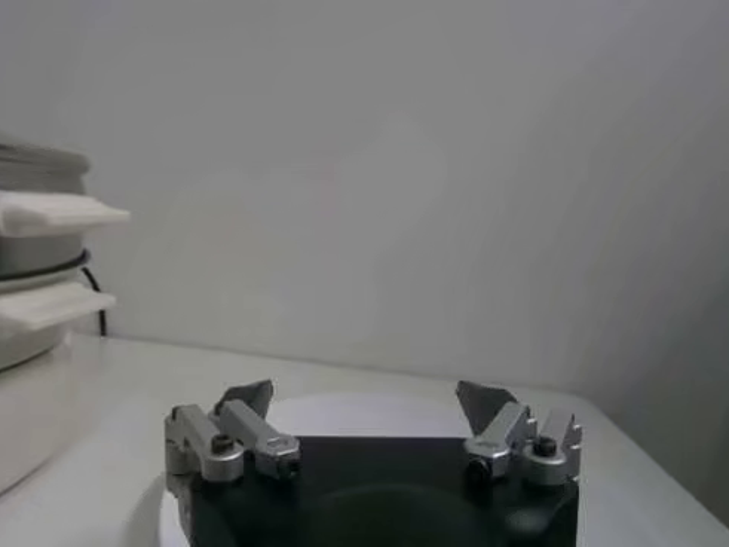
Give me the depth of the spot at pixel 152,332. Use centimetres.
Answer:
About 62.0 centimetres.
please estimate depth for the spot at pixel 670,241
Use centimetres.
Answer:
About 58.2 centimetres.
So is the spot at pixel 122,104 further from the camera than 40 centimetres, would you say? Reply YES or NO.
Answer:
YES.
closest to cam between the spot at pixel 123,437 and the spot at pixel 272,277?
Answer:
The spot at pixel 123,437.
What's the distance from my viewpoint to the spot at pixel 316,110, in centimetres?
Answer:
About 57.8 centimetres.
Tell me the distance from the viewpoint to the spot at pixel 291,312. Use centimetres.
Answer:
About 60.9 centimetres.
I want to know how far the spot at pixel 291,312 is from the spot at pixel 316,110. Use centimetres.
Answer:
About 24.7 centimetres.
